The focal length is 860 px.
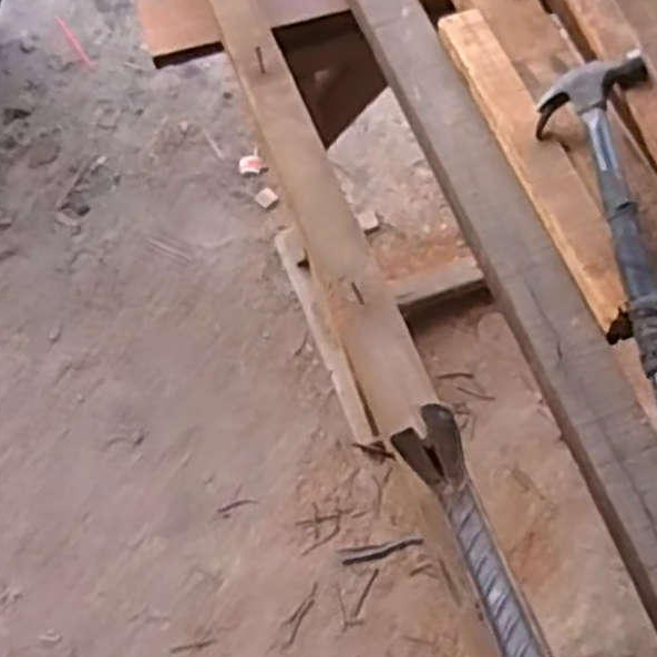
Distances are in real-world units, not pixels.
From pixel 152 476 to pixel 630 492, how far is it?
105.6 cm

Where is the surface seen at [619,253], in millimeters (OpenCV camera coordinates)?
(239, -62, 688)

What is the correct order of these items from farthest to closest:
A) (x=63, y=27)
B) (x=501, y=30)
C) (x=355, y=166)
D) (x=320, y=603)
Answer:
1. (x=63, y=27)
2. (x=355, y=166)
3. (x=320, y=603)
4. (x=501, y=30)

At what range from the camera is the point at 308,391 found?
157.4cm

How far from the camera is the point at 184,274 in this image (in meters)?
1.73

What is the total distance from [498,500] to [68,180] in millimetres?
1109

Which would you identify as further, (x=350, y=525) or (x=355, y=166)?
(x=355, y=166)

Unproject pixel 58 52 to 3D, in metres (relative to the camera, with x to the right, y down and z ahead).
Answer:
(-0.634, -0.649, 2.020)

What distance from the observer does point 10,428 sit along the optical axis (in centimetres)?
160.6

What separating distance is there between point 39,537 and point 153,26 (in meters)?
0.91

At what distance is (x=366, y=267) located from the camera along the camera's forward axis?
72.3 centimetres

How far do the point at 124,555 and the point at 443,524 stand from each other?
99.9 cm

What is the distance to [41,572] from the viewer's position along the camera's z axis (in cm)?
147.7

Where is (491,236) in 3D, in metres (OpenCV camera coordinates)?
(0.146, -0.083, 0.759)

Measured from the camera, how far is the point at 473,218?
76.8 cm

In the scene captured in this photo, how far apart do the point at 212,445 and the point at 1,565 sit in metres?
0.39

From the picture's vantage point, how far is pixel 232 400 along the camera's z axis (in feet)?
5.21

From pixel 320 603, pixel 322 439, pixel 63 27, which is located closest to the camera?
pixel 320 603

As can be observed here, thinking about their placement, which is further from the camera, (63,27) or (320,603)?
(63,27)

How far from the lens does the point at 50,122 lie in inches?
75.98

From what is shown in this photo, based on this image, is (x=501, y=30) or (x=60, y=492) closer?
(x=501, y=30)

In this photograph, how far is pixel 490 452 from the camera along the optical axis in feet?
4.78

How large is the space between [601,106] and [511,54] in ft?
0.45
